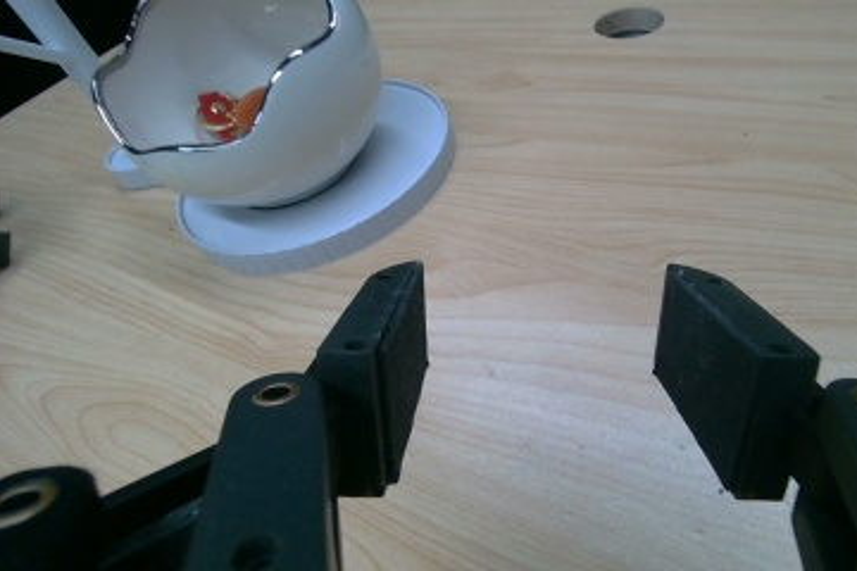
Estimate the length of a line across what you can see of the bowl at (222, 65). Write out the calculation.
True size ~ 13.1 cm
Edges: (96, 103), (374, 103)
Apparent size = 374 - 96 = 278 px
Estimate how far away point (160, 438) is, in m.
0.214
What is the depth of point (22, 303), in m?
0.293
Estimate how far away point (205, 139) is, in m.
0.301
